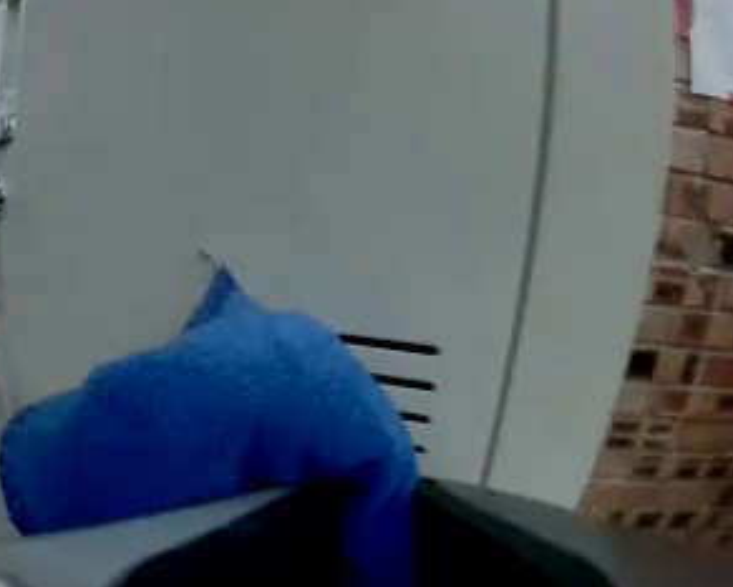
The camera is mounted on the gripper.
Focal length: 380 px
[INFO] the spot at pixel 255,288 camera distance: 12 centimetres
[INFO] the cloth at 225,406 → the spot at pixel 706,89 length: 63 centimetres
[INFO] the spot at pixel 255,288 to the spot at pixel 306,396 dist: 5 centimetres
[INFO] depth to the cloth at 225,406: 9 centimetres
